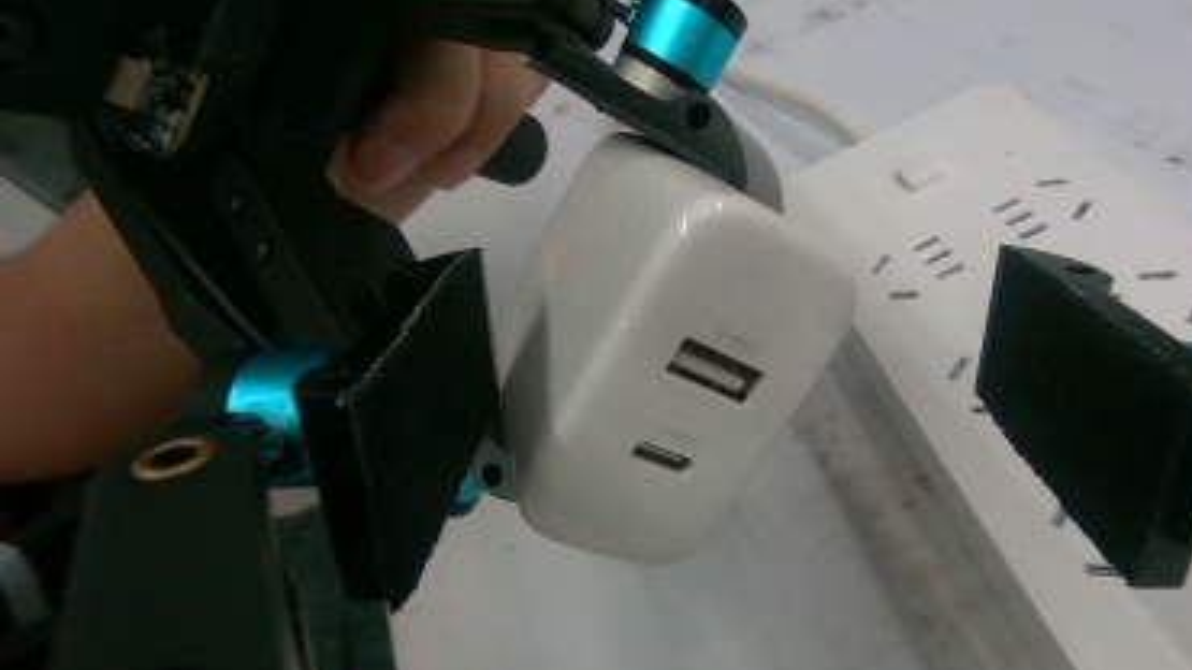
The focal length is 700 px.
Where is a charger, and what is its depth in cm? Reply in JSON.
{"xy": [681, 314], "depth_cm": 10.1}
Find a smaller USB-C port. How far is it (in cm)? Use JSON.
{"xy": [652, 452], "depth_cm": 11.0}
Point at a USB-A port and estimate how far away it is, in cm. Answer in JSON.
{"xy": [700, 362], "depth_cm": 10.4}
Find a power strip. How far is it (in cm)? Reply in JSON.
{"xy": [974, 178], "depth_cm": 21.1}
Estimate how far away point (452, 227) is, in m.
0.351
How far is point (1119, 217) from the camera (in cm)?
18.5
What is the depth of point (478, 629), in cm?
21.1
